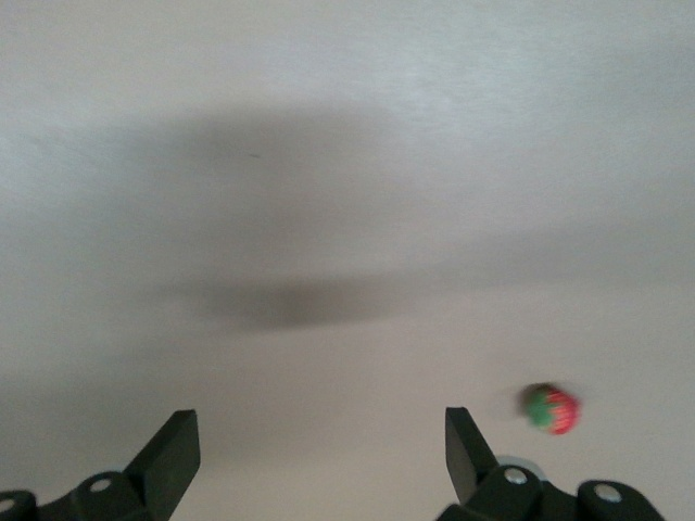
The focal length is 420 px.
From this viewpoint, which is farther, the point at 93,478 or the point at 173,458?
the point at 173,458

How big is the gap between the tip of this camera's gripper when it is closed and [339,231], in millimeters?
130

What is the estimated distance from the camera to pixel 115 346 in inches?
11.67

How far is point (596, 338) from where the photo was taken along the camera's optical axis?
295mm

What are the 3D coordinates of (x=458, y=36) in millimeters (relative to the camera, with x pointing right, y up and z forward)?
(60, 124, 229)

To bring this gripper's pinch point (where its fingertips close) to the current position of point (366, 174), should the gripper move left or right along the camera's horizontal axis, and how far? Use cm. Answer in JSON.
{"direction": "right", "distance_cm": 2.1}

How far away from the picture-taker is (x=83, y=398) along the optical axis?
0.312m

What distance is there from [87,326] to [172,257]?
8.4 cm

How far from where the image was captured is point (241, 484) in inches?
13.44

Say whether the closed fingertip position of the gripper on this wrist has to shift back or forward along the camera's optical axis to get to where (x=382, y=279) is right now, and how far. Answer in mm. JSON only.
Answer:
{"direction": "forward", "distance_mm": 115}

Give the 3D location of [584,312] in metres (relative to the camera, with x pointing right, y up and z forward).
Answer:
(0.161, -0.034, 0.287)

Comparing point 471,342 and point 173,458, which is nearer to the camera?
point 173,458

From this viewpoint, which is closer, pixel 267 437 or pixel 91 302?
pixel 91 302

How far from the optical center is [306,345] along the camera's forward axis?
296 millimetres

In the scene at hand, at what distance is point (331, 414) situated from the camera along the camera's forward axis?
0.317 meters

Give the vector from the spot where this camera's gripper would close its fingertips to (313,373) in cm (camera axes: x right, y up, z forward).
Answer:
(-1.6, -2.1, 14.0)

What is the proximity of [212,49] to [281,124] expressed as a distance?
0.177ft

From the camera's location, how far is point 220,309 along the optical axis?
28.6 cm

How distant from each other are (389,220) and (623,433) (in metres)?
0.254

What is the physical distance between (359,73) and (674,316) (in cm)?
26.8

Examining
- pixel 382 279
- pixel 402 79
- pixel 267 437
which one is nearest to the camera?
pixel 402 79

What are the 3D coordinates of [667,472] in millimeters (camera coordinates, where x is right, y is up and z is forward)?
(257, -171, 338)

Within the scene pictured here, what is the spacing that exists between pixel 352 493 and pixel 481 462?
27.1 cm

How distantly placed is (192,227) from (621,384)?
0.325 meters

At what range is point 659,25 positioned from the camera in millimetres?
227

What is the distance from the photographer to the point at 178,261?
0.900ft

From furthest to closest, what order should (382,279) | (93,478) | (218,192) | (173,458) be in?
(382,279) → (218,192) → (173,458) → (93,478)
